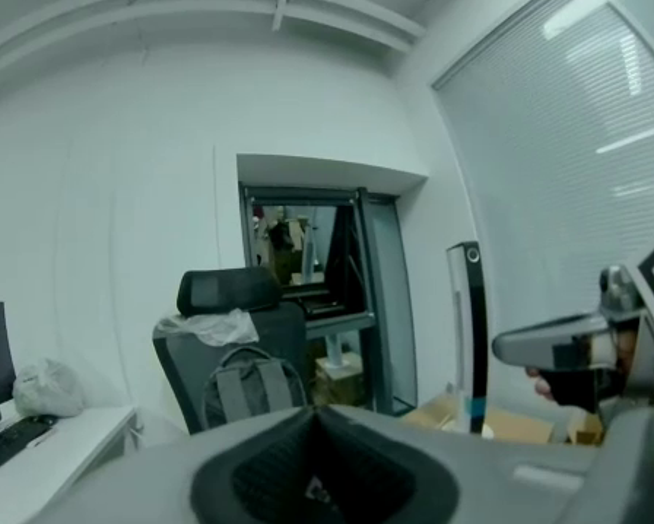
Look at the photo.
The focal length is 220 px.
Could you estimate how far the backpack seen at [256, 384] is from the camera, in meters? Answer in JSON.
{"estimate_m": 0.517}
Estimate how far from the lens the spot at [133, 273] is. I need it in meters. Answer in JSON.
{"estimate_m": 0.751}
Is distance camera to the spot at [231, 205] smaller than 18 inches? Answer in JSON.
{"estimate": false}
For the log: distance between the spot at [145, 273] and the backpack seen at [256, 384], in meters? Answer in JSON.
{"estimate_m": 0.709}
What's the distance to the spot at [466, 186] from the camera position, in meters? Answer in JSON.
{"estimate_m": 1.279}
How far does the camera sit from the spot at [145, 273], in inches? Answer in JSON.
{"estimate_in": 30.3}
